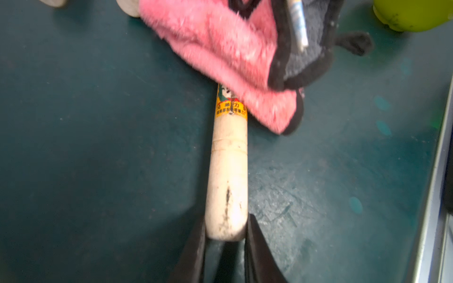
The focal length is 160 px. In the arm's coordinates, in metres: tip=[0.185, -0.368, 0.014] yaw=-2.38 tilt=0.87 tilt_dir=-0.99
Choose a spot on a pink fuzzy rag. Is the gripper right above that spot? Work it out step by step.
Pink fuzzy rag: pixel (227, 45)
Spot straight below the gripper: (224, 226)
Offset right in the picture ≈ -0.007 m
Offset up in the picture ≈ 0.090 m
Picture right, in the arm's axes = (cos(yaw), sin(yaw)) = (cos(-2.38), sin(-2.38)) = (-0.724, -0.690)
Picture up, in the arm's axes = (-sin(yaw), cos(yaw)) = (0.690, -0.724)
Move = offset right × picture right + offset up × picture up = -0.007 × (-0.724, -0.690) + 0.090 × (0.690, -0.724) = (0.067, -0.060) m
Target = tip + move = (0.185, -0.368) + (0.067, -0.060) = (0.252, -0.428) m
Distance to move = √(0.067² + (-0.060)²) = 0.090 m
Lined up (within 0.02 m)? 0.090 ≥ 0.02, so no
